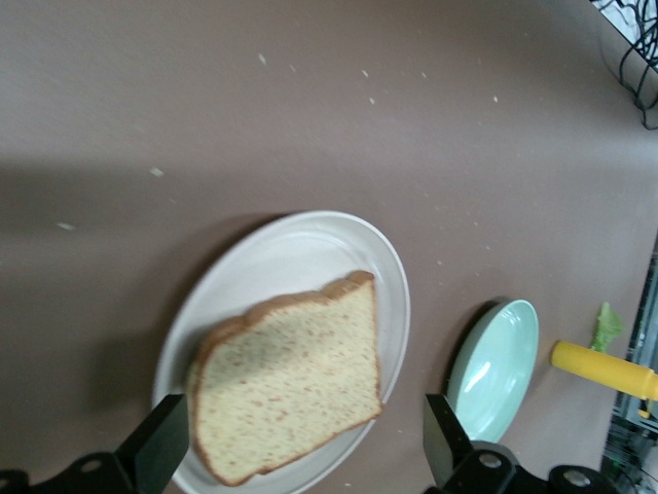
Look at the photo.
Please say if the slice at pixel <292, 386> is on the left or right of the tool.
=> Left.
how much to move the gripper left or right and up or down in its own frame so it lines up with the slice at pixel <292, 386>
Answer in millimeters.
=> 16 millimeters left and 36 millimeters down.
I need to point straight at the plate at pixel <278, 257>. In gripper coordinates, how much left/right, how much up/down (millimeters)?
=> 24 millimeters left and 50 millimeters up.
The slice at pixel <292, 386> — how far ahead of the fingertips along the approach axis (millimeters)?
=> 98 millimeters.
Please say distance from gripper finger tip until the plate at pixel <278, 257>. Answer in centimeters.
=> 11.0 centimeters.
